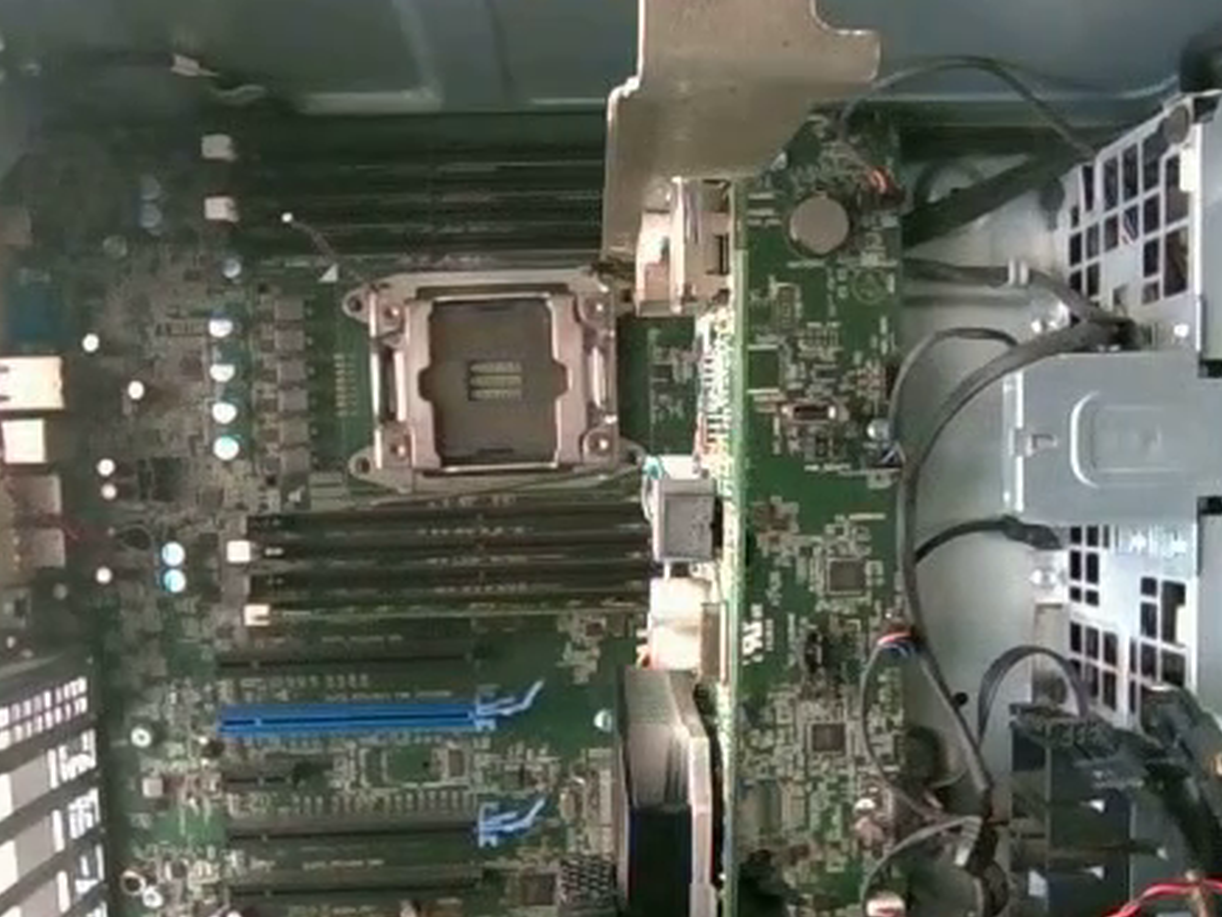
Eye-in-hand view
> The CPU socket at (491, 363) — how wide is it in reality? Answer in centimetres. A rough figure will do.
8 centimeters or so.
